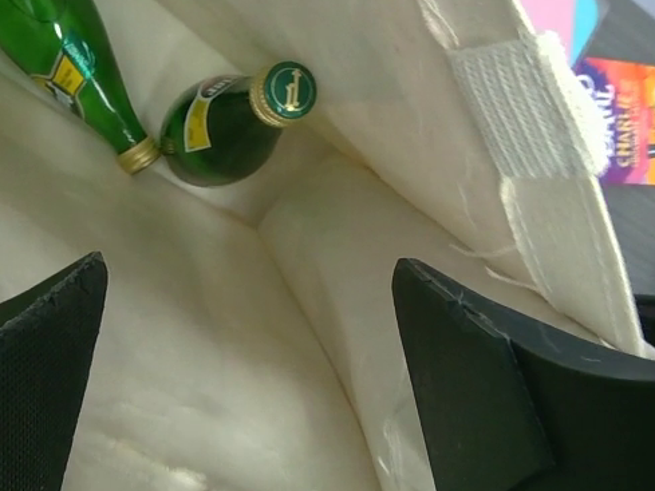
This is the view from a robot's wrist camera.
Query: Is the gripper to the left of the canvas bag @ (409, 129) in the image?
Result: yes
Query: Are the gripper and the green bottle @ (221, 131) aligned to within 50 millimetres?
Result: no
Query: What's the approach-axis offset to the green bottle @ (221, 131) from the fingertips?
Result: 124 millimetres
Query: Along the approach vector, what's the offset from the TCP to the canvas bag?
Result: 54 millimetres
